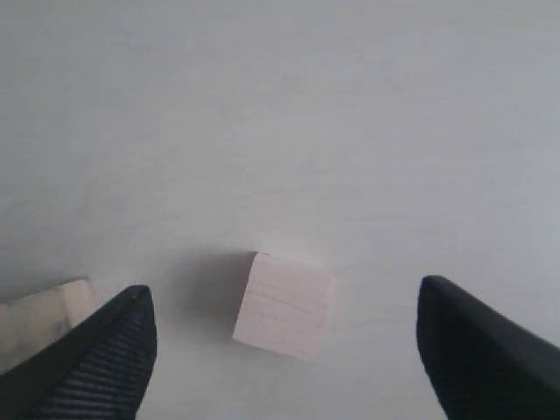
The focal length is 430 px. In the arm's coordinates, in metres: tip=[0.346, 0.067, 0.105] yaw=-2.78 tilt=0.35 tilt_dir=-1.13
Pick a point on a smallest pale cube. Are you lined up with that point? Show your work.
Smallest pale cube: pixel (289, 295)
Going straight down, the gripper lands at: (283, 262)
Error right in the picture ≈ 0.002 m
Error up in the picture ≈ -0.015 m
Picture right, in the arm's axes = (cos(yaw), sin(yaw)) = (cos(-2.78), sin(-2.78)) = (-0.935, -0.354)
Picture up, in the arm's axes = (-sin(yaw), cos(yaw)) = (0.354, -0.935)
Move = error right × picture right + error up × picture up = 0.002 × (-0.935, -0.354) + (-0.015) × (0.354, -0.935) = (-0.007, 0.013) m
New position = tip + move = (0.346, 0.067) + (-0.007, 0.013) = (0.339, 0.080) m
Length of the move = √((-0.007)² + 0.013²) = 0.015 m
Lined up (within 0.02 m)? 0.015 < 0.02, so yes
